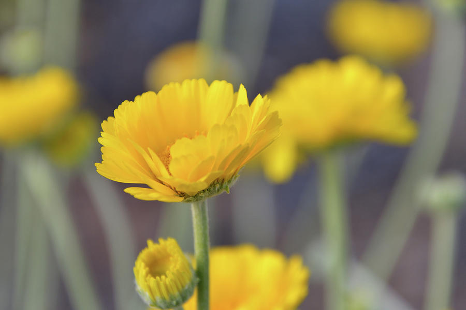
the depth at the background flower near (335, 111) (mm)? Approx. 232 mm.
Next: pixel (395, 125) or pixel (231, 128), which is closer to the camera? Pixel (231, 128).
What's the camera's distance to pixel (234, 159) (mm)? Approx. 137 mm.
